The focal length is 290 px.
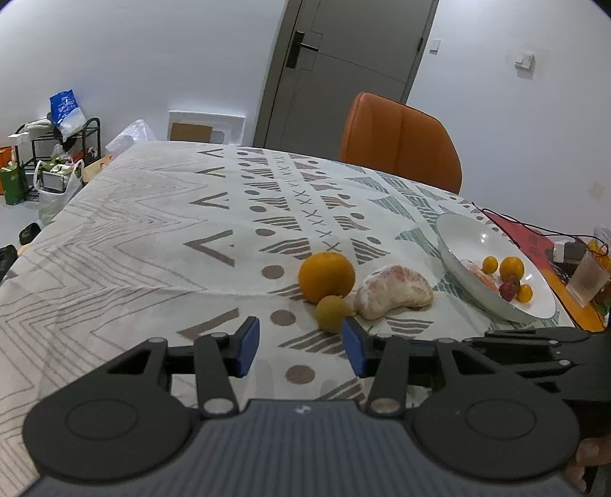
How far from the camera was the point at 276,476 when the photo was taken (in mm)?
37

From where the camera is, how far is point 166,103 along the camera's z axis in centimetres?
132.9

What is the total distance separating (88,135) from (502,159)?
2.12 metres

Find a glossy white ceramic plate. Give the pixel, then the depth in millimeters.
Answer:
[466,237], 361 millimeters

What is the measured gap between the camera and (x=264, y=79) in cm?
137.7

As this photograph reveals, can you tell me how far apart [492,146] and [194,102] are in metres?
1.55

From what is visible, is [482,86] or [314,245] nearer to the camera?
[314,245]

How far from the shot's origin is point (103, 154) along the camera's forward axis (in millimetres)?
1369

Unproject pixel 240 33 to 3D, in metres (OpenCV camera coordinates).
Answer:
(-0.340, -1.210, 1.176)

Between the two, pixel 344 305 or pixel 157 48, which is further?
pixel 157 48

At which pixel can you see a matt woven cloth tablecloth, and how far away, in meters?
[160,244], 0.217 meters

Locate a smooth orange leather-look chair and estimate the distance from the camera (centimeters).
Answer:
(401, 141), 79.0 centimeters

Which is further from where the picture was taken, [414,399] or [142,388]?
[414,399]

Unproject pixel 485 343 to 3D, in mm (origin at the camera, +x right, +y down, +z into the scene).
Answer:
(121, 58, 152)

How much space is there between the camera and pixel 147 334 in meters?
0.15

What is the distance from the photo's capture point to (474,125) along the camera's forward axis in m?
1.06

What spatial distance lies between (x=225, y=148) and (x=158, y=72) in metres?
1.32

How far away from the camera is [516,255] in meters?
0.35

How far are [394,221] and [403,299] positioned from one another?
156 mm

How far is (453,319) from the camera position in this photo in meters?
0.24
